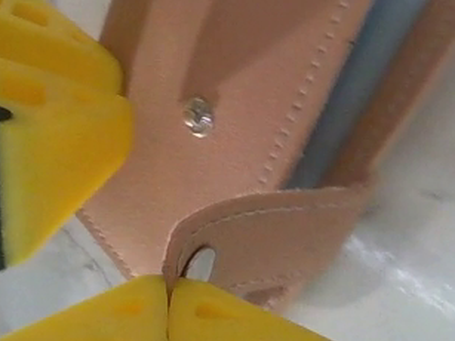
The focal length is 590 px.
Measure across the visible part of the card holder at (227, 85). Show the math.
Actual size ≈ 7.2 cm
Edges: (103, 36), (384, 149)
Apparent size = √((384 - 103)² + (149 - 36)²) = 303 px
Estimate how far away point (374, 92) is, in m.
0.116
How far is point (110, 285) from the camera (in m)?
0.190
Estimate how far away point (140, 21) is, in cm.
14.0
